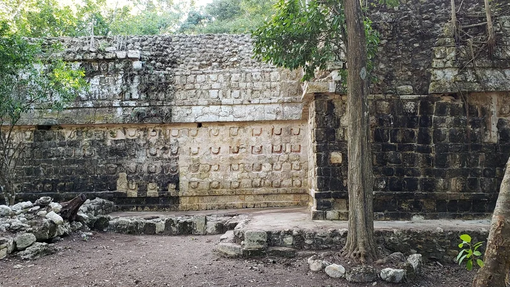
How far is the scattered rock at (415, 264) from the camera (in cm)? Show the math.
Opposite edges: (416, 253), (416, 273)
Actual span ≈ 27.5 cm
Span in the image = 273 - 253 = 20 px
Focal length ≈ 380 px
Distance = focal length * actual span / span in the image = 380 * 27.5 / 20 = 522.5 cm
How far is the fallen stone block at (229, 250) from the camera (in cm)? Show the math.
Opposite edges: (216, 248), (242, 251)
Actual span ≈ 39.6 cm
Span in the image = sqrt((242 - 216)^2 + (251 - 248)^2) = 26 px
Distance = focal length * actual span / span in the image = 380 * 39.6 / 26 = 578.8 cm
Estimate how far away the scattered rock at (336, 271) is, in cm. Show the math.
Opposite edges: (324, 270), (345, 270)
Actual span ≈ 27.0 cm
Span in the image = 345 - 324 = 21 px
Distance = focal length * actual span / span in the image = 380 * 27.0 / 21 = 488.6 cm
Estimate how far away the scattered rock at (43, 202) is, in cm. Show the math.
Opposite edges: (34, 205), (52, 198)
Actual span ≈ 35.4 cm
Span in the image = sqrt((52 - 34)^2 + (205 - 198)^2) = 19 px
Distance = focal length * actual span / span in the image = 380 * 35.4 / 19 = 708.0 cm
